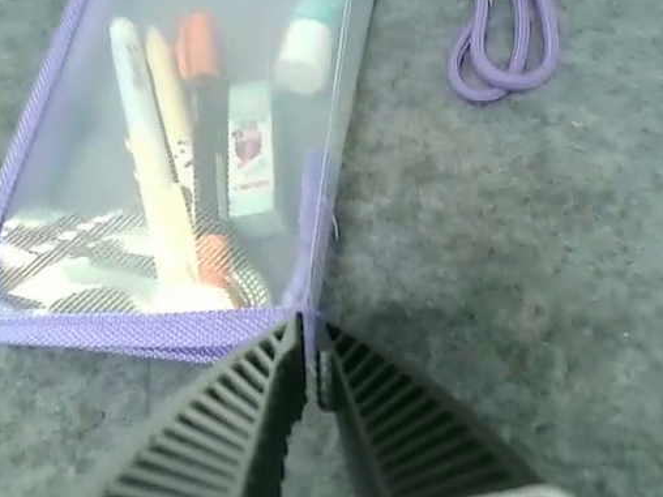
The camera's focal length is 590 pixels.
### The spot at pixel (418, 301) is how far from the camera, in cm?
18.9 cm

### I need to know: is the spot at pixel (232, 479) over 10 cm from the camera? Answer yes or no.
no

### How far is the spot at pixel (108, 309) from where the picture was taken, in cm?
18.9 cm

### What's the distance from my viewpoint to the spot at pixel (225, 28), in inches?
10.1 in

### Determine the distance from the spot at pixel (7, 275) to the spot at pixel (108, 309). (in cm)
4.5 cm

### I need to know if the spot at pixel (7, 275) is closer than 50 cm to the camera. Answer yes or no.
yes

